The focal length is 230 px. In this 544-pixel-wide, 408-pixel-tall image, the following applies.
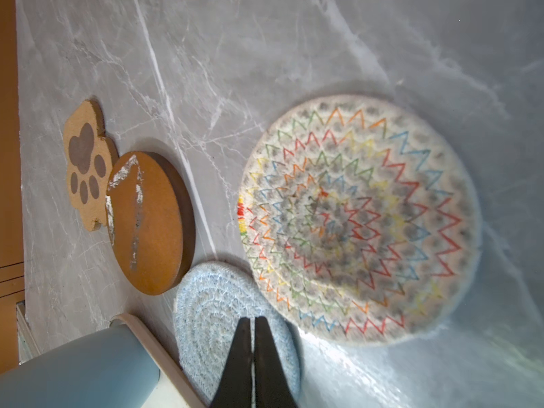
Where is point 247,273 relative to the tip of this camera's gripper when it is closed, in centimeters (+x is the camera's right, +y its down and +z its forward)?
(-0.8, -0.8, 4.7)

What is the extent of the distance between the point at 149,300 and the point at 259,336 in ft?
0.553

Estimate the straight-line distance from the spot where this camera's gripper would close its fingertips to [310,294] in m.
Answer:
0.034

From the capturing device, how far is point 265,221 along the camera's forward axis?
0.125m

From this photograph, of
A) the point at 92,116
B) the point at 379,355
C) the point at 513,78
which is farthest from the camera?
the point at 92,116

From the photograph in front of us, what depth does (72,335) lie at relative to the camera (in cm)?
32.1

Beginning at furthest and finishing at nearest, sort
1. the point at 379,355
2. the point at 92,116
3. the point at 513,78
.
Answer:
the point at 92,116 > the point at 379,355 > the point at 513,78

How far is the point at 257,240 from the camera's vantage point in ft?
0.421

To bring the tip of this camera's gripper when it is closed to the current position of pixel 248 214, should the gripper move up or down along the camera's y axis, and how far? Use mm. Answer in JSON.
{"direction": "up", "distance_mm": 43}

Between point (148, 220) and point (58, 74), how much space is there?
0.237 m

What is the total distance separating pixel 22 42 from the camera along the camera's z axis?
0.303 meters

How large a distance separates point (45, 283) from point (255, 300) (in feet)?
1.478

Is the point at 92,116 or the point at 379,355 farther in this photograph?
the point at 92,116

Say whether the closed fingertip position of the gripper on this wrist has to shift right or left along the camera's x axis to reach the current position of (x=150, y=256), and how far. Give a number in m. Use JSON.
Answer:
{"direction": "left", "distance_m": 0.089}

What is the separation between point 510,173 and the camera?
0.271 feet

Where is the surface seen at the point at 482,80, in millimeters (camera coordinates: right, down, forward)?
(72, -40, 83)

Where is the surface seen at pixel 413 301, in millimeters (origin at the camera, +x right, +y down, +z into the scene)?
(56, 37, 97)

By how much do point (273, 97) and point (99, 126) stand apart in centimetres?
18.8

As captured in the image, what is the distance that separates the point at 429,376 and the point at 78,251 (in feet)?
1.182

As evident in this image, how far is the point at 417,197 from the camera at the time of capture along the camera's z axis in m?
0.091

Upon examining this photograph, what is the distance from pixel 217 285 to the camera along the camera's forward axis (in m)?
0.148

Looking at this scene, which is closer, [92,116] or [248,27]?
[248,27]

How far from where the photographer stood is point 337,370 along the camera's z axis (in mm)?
122

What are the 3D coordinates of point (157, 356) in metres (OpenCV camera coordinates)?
(-0.095, 0.117, 0.185)

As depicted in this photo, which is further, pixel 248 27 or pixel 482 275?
pixel 248 27

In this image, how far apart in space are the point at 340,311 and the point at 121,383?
181mm

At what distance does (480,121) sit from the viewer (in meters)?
0.084
